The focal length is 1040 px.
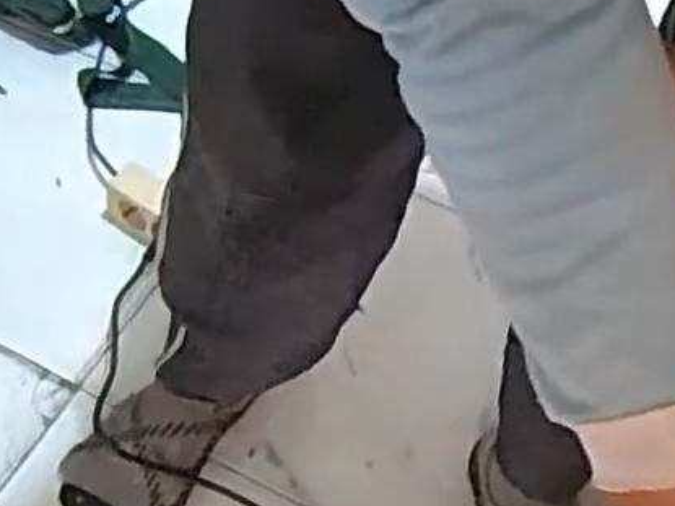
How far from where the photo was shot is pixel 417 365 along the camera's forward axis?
0.997 meters

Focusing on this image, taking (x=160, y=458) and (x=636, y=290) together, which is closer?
(x=636, y=290)

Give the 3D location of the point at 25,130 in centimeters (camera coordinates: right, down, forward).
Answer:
(-35.3, -13.8, 115.0)

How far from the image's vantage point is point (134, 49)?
3.845 feet

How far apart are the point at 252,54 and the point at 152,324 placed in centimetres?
39.7

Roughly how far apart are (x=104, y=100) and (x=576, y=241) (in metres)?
0.848

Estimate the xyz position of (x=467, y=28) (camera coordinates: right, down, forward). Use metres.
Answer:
(0.047, -0.082, 0.391)

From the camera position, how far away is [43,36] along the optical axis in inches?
47.35

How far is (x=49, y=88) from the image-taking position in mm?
1190

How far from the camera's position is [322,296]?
0.797 metres

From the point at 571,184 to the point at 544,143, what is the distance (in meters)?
0.019

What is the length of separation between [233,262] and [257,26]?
0.625 ft

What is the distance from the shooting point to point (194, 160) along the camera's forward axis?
68.7 cm

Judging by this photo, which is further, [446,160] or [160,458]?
[160,458]

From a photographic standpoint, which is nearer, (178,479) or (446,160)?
(446,160)

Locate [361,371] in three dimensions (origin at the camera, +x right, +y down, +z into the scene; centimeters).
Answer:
(2.2, 11.2, 98.6)

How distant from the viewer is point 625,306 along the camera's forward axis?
0.410 meters

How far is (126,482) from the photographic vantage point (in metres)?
0.847

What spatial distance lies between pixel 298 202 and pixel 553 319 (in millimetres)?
316

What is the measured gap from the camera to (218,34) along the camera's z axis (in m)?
0.623

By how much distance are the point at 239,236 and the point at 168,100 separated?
1.601 ft
